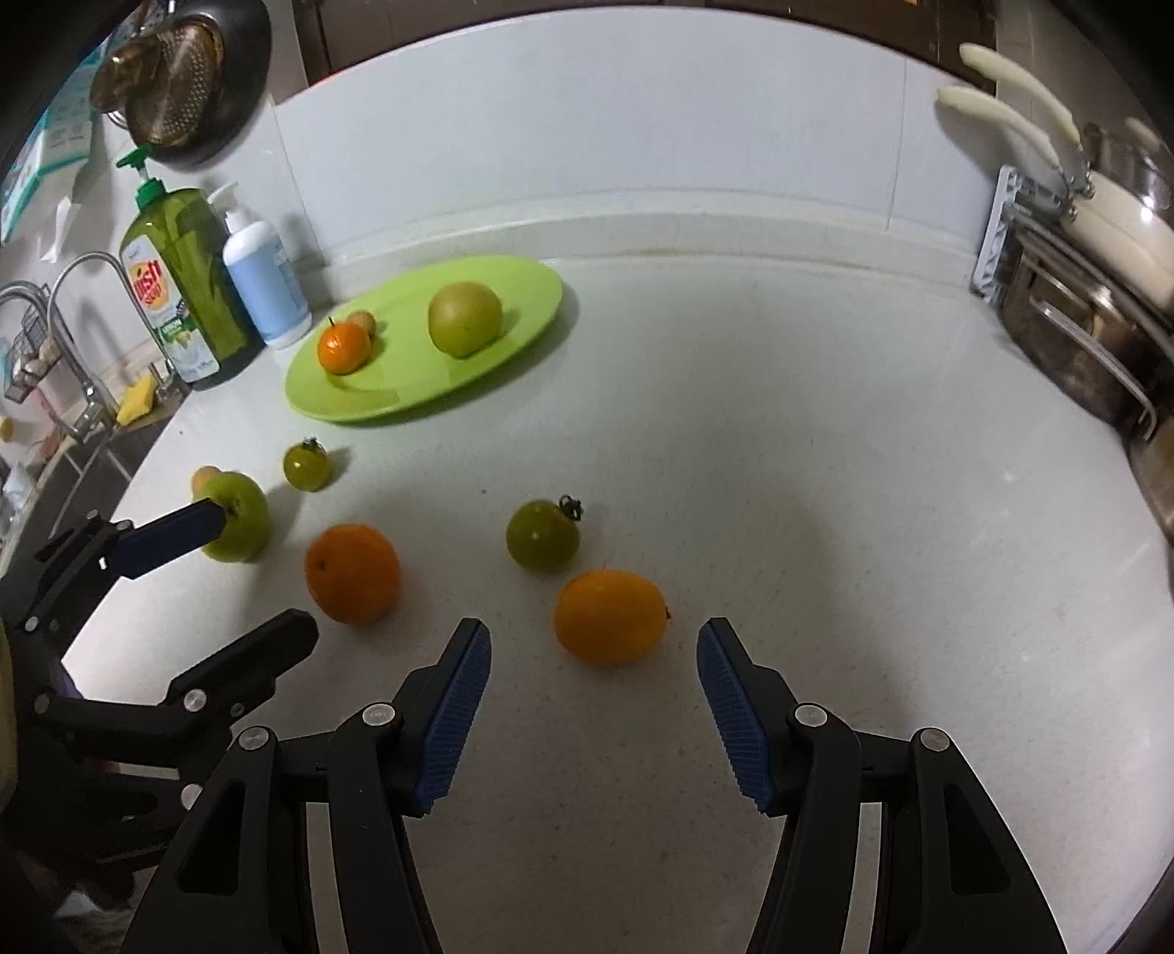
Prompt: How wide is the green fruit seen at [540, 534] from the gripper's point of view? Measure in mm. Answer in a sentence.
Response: The green fruit seen at [540, 534] is approximately 28 mm in width.

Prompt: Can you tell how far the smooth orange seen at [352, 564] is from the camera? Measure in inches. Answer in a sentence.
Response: Measured from the camera, the smooth orange seen at [352, 564] is 6.1 in away.

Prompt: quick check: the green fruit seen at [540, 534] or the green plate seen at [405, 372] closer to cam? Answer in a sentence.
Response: Of the green fruit seen at [540, 534] and the green plate seen at [405, 372], the camera is closer to the green fruit.

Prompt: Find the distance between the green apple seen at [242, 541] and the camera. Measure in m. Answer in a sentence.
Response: The green apple seen at [242, 541] is at a depth of 0.183 m.

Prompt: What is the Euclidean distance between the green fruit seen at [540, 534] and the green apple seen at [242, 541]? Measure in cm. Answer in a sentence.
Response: A string stretched from the green fruit seen at [540, 534] to the green apple seen at [242, 541] would measure 16.3 cm.

